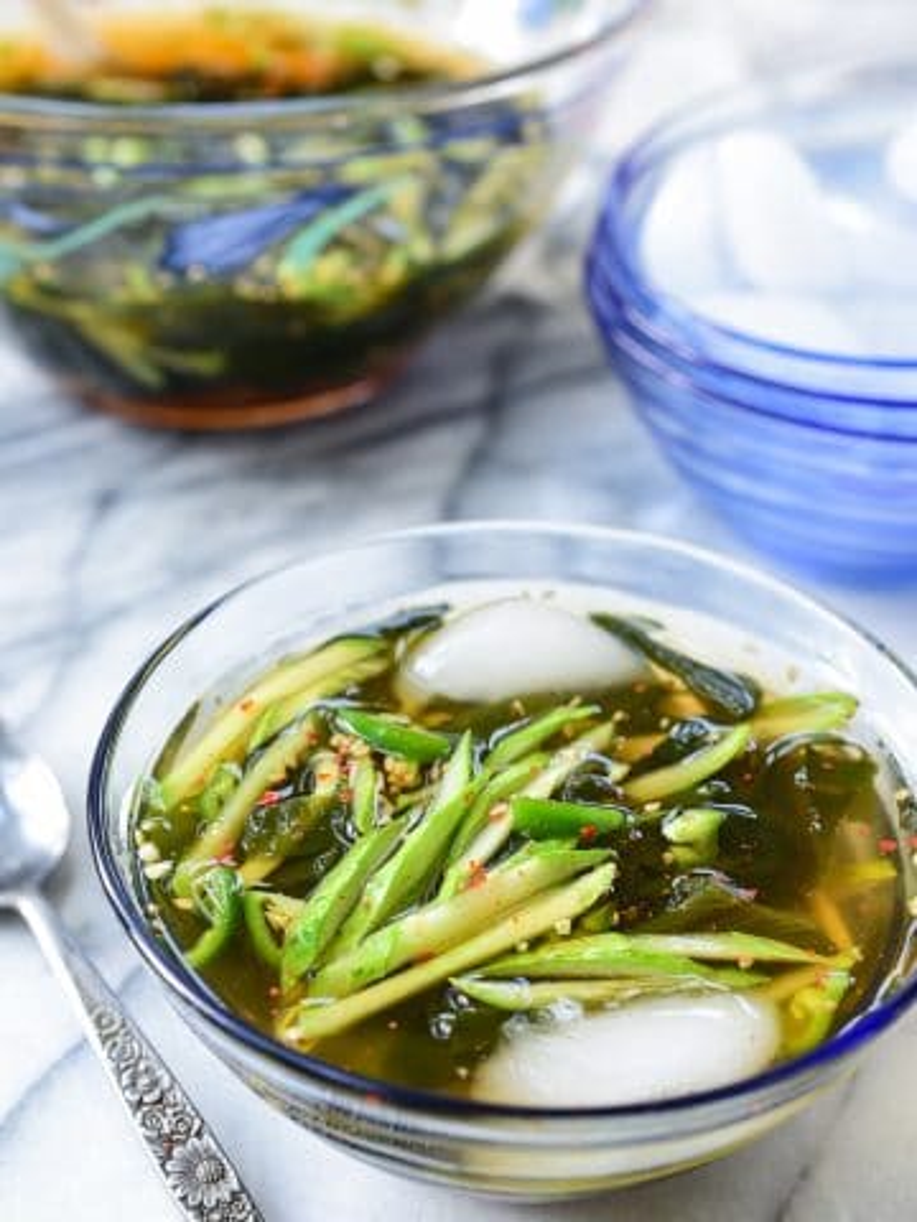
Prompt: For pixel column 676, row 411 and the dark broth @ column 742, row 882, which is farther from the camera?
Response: Pixel column 676, row 411.

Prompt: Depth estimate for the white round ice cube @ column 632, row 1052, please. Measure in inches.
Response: 15.1 inches.

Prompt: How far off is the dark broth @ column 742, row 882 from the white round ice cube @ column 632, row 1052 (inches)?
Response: 1.6 inches.

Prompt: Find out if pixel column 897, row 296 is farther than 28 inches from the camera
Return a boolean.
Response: False

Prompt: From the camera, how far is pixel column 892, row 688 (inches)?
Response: 17.2 inches.

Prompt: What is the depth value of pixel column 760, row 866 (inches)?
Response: 16.5 inches.

